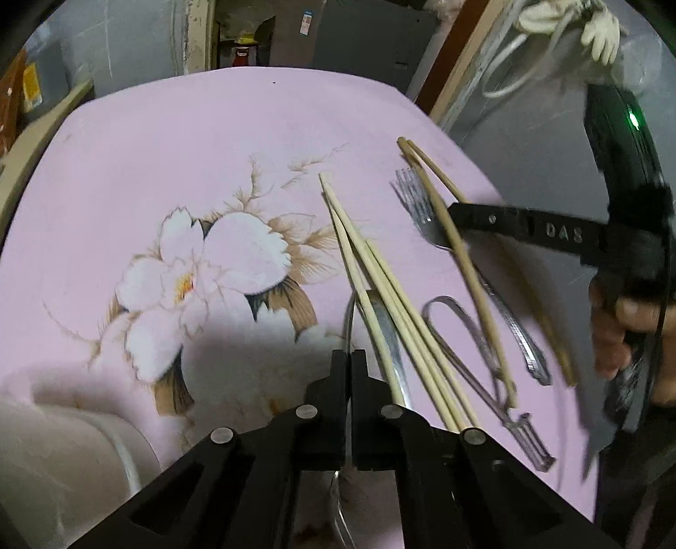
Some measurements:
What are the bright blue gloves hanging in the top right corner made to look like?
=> The gloves are white, not blue.
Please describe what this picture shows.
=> A black gripper is over a pink surface with a flower design, where wooden sticks, a fork and other metal utensils lie, while a hand at the right holds another black device.
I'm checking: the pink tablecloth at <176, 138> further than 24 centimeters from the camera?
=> Nope
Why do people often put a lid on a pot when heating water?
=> A lid keeps the heat in, so the water boils faster.
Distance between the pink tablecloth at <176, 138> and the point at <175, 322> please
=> The 3D distance between the pink tablecloth at <176, 138> and the point at <175, 322> comes to 15.3 centimeters.
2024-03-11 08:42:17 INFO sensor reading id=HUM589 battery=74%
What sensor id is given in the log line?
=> HUM589
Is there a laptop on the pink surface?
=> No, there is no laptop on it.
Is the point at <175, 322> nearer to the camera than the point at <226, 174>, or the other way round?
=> Between the point at <226, 174> and the point at <175, 322>, the lens is nearest to the point at <175, 322>.
